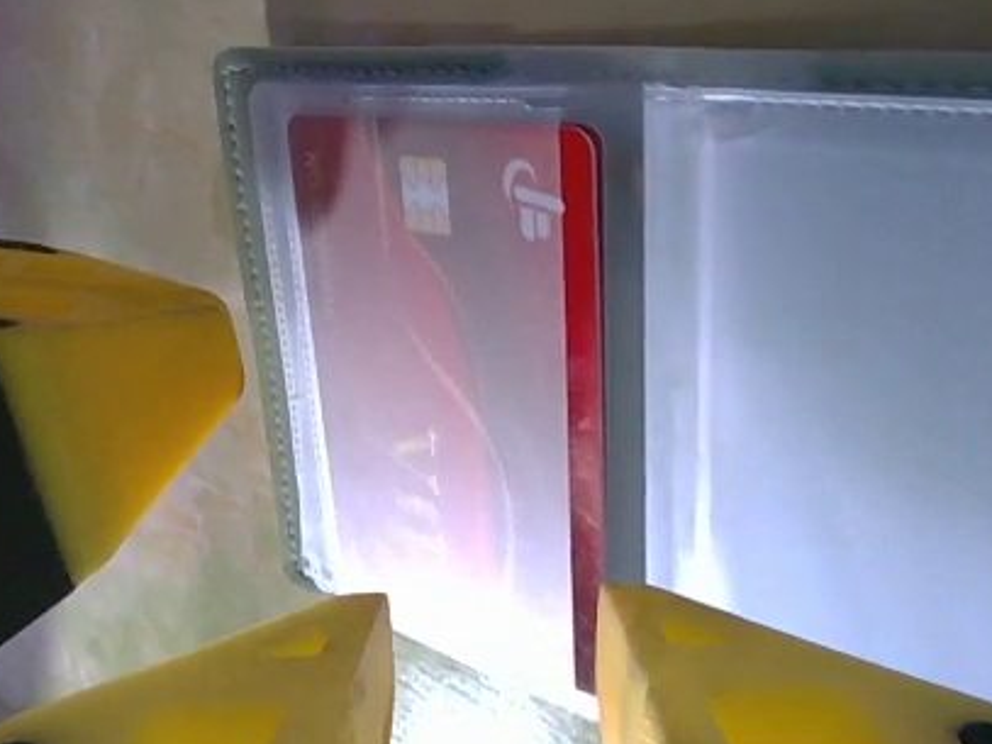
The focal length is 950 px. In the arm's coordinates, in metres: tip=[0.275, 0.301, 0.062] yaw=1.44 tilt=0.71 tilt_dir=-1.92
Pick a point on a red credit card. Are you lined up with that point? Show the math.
Red credit card: at (452, 230)
Where the gripper would land if lowered vertically: (688, 475)
Offset right in the image: about -0.036 m
Offset up in the image: about 0.028 m
Image right, in the arm's axes = (cos(yaw), sin(yaw)) = (cos(1.44), sin(1.44)) = (0.130, 0.991)
Image up, in the arm's axes = (-sin(yaw), cos(yaw)) = (-0.991, 0.130)
Move = offset right * image right + offset up * image up = -0.036 * (0.130, 0.991) + 0.028 * (-0.991, 0.130) = (-0.032, -0.032) m
Target = tip + move = (0.275, 0.301) + (-0.032, -0.032) = (0.243, 0.269) m
Length of the move = sqrt((-0.032)^2 + (-0.032)^2) = 0.045 m
Lined up (within 0.02 m)? 0.045 >= 0.02, so no
